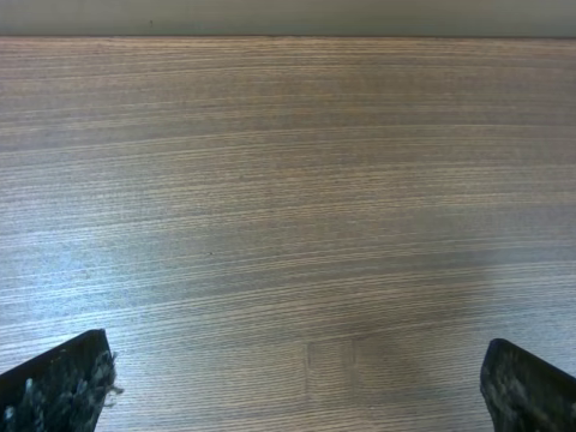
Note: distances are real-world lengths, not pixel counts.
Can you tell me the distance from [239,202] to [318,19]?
0.645ft

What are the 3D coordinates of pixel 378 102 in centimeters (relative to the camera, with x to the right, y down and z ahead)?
(8.6, -10.7, 36.6)

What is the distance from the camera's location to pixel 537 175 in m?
0.356

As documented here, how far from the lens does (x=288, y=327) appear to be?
0.309 m

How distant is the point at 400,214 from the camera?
1.112 feet

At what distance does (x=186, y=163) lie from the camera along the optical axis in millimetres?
340

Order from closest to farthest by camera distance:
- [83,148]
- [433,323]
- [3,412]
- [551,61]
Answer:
[3,412] → [433,323] → [83,148] → [551,61]

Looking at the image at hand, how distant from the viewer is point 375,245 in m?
0.330

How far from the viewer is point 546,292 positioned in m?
0.328

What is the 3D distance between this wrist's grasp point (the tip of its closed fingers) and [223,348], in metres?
0.225

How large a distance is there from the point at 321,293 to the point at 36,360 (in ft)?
0.839

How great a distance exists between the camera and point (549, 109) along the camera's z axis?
376 millimetres

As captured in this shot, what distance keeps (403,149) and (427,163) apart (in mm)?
26

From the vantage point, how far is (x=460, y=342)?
31.3 cm

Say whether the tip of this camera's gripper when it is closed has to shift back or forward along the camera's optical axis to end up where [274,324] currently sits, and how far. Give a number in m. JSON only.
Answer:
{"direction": "forward", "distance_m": 0.214}

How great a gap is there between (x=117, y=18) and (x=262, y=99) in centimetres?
15.2

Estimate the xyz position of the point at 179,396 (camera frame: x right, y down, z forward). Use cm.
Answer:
(-8.1, 13.5, 29.2)

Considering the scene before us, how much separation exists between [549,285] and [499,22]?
0.267 m

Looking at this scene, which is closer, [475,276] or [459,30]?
[475,276]

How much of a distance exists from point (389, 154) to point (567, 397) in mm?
304

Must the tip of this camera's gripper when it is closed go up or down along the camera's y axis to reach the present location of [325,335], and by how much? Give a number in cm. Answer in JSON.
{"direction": "down", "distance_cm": 6.1}

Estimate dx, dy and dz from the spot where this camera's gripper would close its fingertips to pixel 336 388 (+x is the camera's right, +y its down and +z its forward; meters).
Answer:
(0.035, 0.100, 0.204)

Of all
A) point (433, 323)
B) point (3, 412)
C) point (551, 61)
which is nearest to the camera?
point (3, 412)

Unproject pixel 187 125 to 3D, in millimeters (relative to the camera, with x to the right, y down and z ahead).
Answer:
(-89, -80, 349)

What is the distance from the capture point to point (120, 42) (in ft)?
1.201

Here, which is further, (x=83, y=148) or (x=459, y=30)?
(x=459, y=30)
